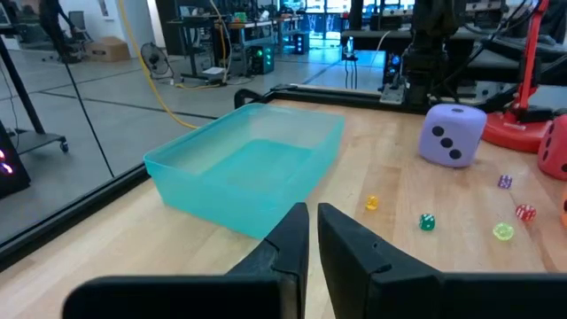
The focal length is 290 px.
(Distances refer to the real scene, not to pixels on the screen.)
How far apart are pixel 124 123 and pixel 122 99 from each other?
0.939 metres

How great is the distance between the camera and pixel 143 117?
2.964 m

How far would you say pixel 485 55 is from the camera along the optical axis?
953 mm

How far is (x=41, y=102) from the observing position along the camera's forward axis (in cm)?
344.4

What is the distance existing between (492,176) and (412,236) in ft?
0.667

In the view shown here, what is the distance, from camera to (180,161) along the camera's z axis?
15.50 inches

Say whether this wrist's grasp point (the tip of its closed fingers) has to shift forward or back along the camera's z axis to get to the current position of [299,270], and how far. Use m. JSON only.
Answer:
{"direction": "back", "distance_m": 0.048}

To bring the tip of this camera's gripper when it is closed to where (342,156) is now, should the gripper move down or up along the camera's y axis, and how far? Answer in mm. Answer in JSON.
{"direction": "up", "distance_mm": 29}

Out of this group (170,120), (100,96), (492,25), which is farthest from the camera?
(100,96)

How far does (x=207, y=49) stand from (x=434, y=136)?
451.9cm

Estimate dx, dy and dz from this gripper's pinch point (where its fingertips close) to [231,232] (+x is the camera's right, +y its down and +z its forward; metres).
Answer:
(-0.071, 0.060, 0.213)

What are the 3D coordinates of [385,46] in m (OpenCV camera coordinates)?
(0.346, -0.400, 0.986)

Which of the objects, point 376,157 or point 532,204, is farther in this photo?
point 376,157

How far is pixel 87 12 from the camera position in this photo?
17.171 feet

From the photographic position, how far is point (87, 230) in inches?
12.87

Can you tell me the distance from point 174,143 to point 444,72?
58.5cm

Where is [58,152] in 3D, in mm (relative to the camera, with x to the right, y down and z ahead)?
(-1829, -76, 2279)

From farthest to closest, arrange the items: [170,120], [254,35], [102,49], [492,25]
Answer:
[102,49] > [254,35] > [170,120] > [492,25]

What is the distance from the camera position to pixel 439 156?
17.44 inches

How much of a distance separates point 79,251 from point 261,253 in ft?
1.058

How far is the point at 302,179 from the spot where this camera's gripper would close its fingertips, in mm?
230

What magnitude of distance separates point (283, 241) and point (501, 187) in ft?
1.440

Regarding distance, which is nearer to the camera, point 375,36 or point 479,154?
point 479,154

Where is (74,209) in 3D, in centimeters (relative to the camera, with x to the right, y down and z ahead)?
(-24.8, 5.6, 33.4)

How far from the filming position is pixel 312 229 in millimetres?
324

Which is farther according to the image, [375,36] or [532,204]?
[375,36]

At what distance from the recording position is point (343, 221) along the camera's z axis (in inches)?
3.44
